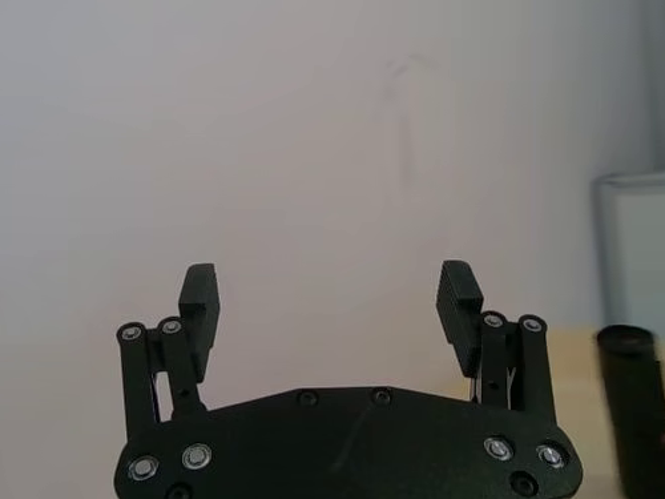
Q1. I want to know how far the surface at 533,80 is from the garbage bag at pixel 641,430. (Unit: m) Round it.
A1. Approximately 0.52 m

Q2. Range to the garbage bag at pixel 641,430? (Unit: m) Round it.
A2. Approximately 0.41 m

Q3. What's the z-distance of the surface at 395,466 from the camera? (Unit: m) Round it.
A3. Approximately 0.10 m

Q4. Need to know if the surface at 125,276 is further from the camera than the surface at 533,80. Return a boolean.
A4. False

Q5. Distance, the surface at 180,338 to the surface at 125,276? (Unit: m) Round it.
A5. Approximately 0.29 m

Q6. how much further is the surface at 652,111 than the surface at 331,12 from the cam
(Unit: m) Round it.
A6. Approximately 0.48 m

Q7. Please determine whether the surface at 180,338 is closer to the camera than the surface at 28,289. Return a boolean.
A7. True

